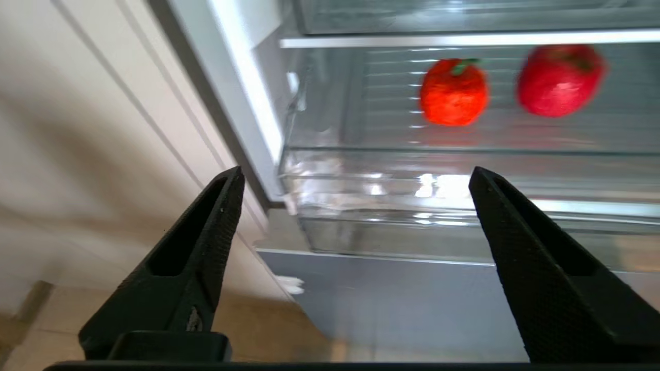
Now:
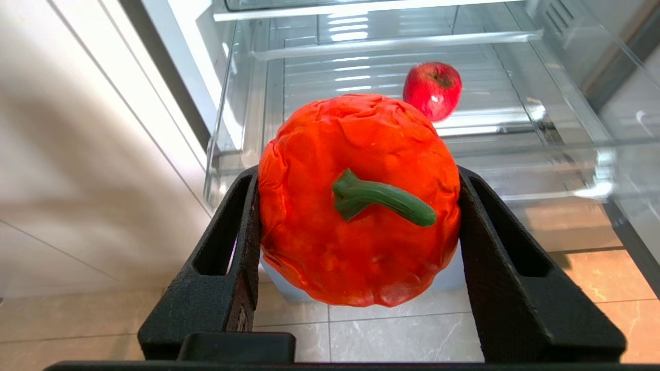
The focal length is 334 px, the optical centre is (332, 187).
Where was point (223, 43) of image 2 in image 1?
[289, 73]
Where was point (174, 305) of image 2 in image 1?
on the gripper
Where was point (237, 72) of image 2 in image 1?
[306, 107]
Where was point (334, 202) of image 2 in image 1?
moved
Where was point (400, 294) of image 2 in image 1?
moved
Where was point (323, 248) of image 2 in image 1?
moved
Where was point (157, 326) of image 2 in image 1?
on the gripper
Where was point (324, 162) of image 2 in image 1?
moved
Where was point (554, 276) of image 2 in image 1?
on the gripper
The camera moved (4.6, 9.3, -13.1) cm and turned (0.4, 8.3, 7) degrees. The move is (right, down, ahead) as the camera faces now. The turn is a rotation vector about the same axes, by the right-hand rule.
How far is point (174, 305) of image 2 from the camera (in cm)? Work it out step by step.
In image 1: it moves with the camera, so can't triangulate
Depth ≈ 6.8 cm
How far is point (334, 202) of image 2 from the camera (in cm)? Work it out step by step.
In image 1: it moved, so can't triangulate
Depth ≈ 9.3 cm
